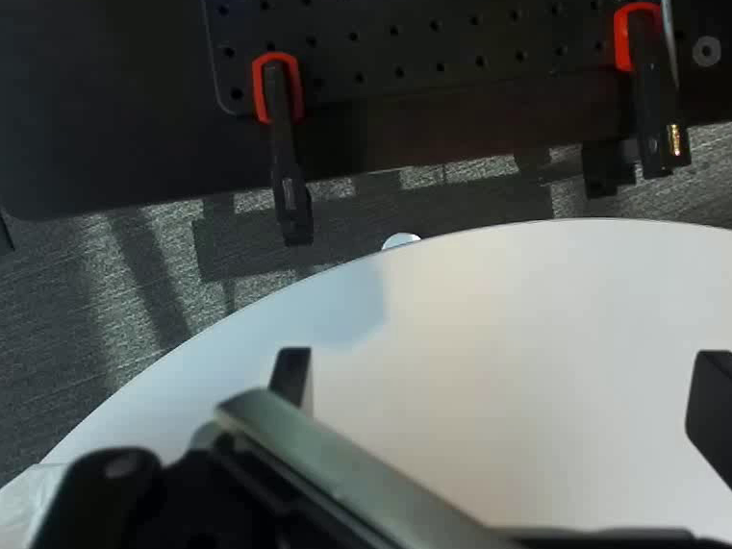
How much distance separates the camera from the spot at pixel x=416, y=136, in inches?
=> 18.5 inches
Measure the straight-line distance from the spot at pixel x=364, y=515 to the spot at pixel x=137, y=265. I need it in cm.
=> 117.0 centimetres
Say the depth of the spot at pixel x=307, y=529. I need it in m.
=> 0.091 metres
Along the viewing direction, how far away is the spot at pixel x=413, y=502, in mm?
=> 89 millimetres
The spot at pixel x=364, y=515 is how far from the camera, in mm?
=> 87 millimetres
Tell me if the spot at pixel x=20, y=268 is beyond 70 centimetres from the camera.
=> yes
